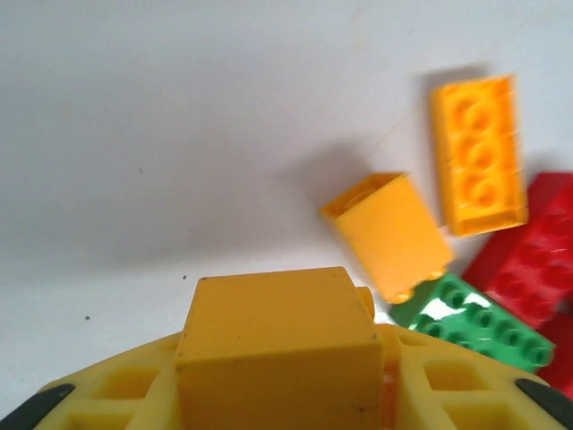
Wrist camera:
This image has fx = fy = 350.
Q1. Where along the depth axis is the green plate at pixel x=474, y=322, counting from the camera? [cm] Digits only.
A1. 14.6

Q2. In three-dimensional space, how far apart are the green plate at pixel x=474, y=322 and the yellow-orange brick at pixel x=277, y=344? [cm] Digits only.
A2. 11.8

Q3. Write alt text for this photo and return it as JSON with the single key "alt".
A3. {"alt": "Yellow gripper fingers around a yellow-orange toy brick, with more colourful toy bricks on a pale surface"}

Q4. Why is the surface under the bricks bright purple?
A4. It isn't purple; it's pale grey-white.

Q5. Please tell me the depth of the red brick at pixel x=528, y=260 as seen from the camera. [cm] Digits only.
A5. 14.8

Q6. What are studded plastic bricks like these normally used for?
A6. They are toys that snap together to build models and structures.

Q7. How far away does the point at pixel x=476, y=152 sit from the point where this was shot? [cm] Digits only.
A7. 14.7

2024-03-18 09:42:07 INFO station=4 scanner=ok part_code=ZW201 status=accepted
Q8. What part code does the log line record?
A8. ZW201

